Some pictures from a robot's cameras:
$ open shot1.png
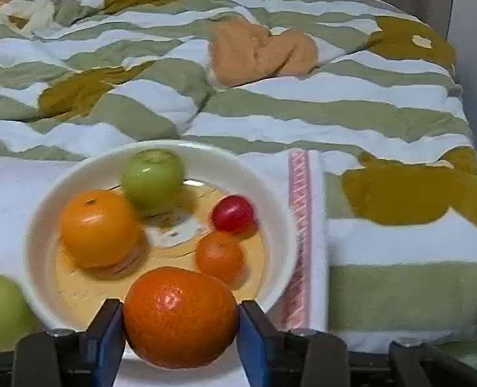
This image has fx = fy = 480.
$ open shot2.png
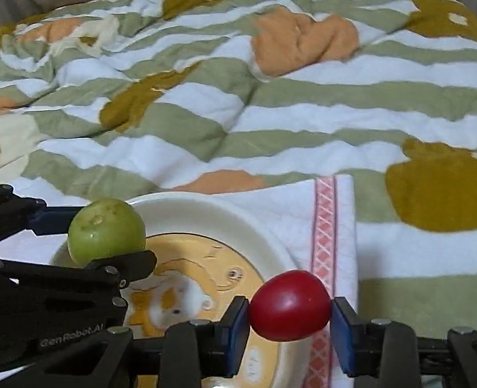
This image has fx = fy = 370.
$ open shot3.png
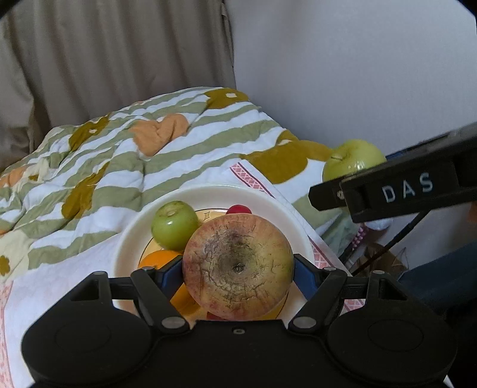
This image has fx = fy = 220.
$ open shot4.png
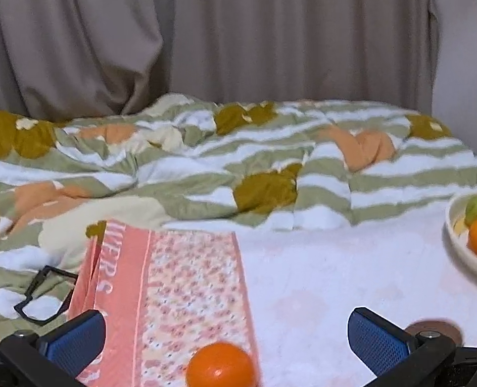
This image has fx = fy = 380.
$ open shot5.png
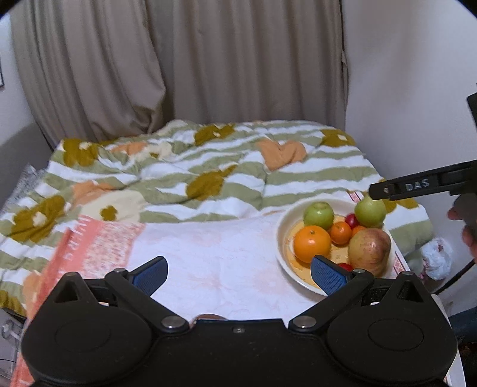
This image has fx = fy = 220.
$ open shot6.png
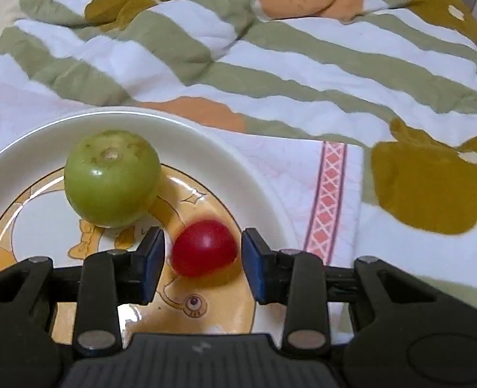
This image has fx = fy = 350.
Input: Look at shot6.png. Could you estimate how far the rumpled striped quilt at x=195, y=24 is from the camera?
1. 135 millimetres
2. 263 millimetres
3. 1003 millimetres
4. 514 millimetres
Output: 4
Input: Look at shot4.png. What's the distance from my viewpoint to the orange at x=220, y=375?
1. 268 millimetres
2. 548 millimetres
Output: 1
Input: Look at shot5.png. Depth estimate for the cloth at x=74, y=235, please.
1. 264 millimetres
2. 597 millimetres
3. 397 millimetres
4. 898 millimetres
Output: 3
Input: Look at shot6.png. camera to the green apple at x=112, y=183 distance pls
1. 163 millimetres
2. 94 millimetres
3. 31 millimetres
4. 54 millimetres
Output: 1
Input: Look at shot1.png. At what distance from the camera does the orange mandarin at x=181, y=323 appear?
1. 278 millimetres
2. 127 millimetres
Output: 2
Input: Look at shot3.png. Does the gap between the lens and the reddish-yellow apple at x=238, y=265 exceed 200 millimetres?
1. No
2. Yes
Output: 1
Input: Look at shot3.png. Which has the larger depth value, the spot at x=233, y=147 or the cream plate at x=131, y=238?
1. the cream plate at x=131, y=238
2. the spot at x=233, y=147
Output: 2
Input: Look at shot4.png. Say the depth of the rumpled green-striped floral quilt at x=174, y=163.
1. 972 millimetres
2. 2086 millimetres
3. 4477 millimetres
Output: 1
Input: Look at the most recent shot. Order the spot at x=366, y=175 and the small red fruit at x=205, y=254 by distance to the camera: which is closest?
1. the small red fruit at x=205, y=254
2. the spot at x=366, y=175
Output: 1
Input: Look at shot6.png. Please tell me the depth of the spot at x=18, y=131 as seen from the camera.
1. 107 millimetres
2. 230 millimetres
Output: 2
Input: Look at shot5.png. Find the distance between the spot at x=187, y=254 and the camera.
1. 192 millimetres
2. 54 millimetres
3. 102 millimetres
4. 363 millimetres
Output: 4
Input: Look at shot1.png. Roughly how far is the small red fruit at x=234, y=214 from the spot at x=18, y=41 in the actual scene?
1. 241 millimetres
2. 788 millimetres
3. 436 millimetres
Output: 2
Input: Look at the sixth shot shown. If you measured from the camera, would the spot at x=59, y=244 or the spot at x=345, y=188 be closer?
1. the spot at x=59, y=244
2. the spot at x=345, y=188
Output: 1
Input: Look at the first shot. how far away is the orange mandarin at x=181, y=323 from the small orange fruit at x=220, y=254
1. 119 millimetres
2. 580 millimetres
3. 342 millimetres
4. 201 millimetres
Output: 4
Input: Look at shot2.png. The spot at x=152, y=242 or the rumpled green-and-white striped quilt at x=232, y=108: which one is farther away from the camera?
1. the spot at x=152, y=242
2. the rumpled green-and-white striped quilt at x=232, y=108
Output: 2
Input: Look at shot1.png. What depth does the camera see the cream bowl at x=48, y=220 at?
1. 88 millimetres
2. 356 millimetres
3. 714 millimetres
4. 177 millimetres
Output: 2
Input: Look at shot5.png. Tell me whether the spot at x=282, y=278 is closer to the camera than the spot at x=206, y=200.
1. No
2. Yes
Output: 2
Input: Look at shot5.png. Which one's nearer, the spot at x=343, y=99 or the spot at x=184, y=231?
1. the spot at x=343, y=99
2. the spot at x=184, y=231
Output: 2
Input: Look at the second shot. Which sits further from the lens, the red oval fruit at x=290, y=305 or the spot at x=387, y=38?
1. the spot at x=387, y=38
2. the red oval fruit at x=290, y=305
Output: 1
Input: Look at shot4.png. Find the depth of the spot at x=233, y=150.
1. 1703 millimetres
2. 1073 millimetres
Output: 2
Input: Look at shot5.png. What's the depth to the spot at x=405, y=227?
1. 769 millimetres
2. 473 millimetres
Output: 2
